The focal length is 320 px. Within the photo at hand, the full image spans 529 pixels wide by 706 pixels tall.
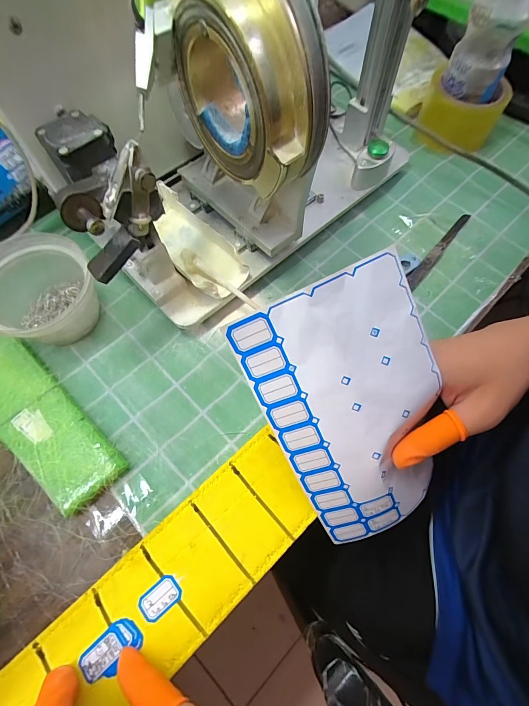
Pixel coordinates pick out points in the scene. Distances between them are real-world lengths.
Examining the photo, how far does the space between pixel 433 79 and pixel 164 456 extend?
0.531 metres

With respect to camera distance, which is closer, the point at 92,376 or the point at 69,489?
the point at 69,489

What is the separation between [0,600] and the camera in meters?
0.222

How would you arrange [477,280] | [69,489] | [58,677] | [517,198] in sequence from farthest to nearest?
[517,198], [477,280], [69,489], [58,677]

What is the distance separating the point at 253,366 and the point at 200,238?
0.190 m

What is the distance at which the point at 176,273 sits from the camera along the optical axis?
311mm

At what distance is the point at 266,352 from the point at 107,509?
18.7cm

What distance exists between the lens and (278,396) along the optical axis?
20.5 centimetres

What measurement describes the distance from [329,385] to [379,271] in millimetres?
74

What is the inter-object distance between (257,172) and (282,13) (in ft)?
0.249

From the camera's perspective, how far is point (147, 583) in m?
0.213

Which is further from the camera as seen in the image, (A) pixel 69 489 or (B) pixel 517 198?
(B) pixel 517 198

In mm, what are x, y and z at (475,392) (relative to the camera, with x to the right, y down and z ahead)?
(141, 29, 201)

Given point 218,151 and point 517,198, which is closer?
point 218,151

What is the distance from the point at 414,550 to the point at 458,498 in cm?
7.0

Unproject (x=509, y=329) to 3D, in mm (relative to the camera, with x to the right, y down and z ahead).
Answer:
(194, -16, 242)

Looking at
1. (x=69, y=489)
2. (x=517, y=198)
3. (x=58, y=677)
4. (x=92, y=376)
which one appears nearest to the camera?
(x=58, y=677)

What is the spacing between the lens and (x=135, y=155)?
0.207 meters

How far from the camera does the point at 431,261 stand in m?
0.348

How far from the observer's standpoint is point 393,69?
351mm

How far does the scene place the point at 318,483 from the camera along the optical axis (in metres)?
0.219

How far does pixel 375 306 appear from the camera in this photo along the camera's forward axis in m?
0.192

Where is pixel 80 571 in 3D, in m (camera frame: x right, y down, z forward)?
(-0.139, 0.168, 0.229)
